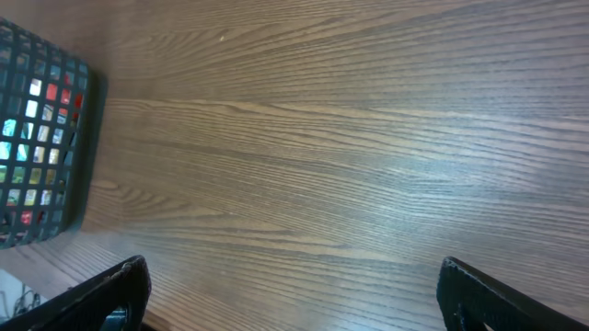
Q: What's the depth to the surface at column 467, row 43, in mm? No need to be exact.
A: Roughly 315 mm.
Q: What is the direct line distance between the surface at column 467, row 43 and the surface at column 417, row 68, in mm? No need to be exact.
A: Roughly 54 mm.
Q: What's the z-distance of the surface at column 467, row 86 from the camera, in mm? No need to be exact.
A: Roughly 310 mm.
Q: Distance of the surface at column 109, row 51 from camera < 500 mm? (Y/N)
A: N.
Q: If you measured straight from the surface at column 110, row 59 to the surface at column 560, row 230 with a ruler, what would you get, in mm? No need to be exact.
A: Roughly 756 mm.
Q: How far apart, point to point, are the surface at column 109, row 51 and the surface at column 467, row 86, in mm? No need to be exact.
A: Roughly 659 mm.
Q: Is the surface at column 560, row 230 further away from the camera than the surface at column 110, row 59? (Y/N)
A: N.
